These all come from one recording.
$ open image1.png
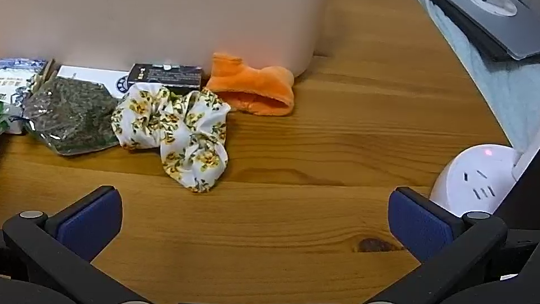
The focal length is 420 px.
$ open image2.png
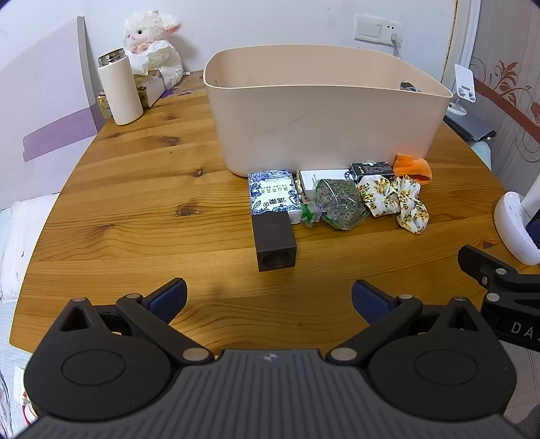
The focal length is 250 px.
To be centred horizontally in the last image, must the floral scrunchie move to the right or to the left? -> left
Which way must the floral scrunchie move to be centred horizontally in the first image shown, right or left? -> right
